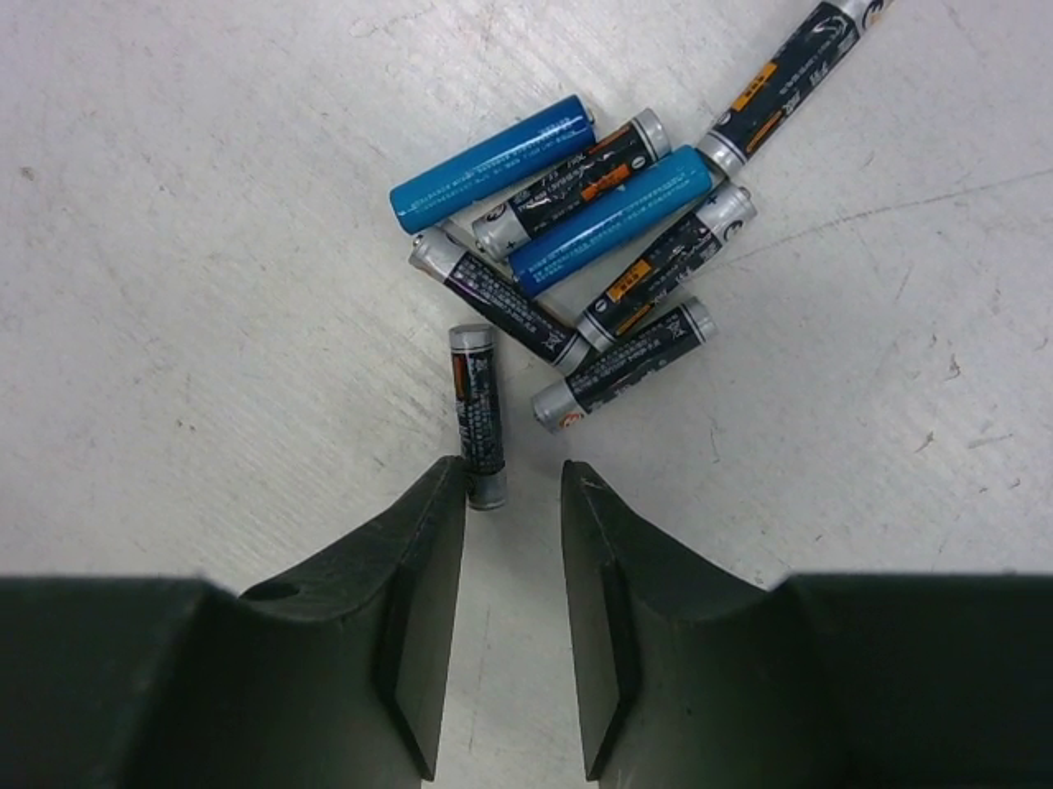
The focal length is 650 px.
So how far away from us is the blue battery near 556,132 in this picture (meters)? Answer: 0.124 meters from the camera.
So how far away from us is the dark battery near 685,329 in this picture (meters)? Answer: 0.133 meters from the camera.
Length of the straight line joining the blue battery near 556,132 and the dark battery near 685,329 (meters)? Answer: About 0.047 meters apart.
